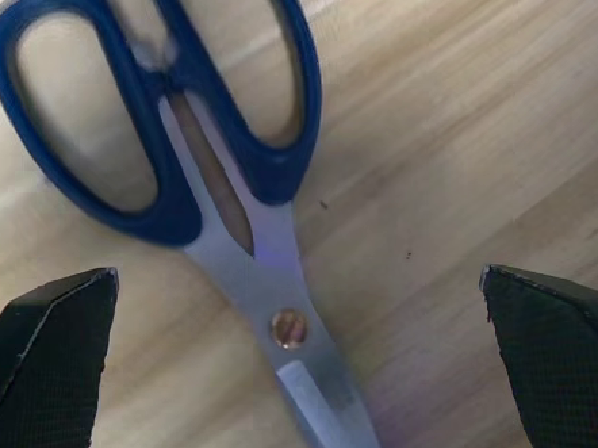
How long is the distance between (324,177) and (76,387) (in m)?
0.093

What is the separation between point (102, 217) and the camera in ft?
0.446

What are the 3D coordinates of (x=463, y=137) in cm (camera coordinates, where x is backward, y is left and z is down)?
(-16.1, -4.8, -2.5)

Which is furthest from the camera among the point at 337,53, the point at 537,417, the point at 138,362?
the point at 337,53

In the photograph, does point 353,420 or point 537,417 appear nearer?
point 537,417

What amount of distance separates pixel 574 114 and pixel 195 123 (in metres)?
0.113

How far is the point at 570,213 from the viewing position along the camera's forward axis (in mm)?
162

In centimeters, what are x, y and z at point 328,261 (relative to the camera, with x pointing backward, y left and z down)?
(-14.9, -0.8, 1.1)

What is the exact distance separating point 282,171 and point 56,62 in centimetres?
7.2

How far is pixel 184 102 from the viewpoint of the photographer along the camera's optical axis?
0.488 feet

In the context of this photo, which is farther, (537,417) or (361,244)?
(361,244)

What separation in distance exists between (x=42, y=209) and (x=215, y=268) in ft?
0.165

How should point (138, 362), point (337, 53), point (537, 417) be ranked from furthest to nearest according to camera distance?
point (337, 53), point (138, 362), point (537, 417)

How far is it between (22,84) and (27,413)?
11.2cm

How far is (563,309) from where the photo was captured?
8.1 cm

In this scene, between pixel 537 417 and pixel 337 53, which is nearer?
pixel 537 417

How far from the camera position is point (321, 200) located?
0.152m

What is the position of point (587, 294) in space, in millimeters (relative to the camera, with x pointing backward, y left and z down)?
(-84, -44, 11)

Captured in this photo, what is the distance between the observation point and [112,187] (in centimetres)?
14.4

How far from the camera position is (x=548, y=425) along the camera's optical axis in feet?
0.277

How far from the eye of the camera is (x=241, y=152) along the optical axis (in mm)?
145

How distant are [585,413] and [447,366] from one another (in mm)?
75

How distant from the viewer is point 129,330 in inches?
5.45
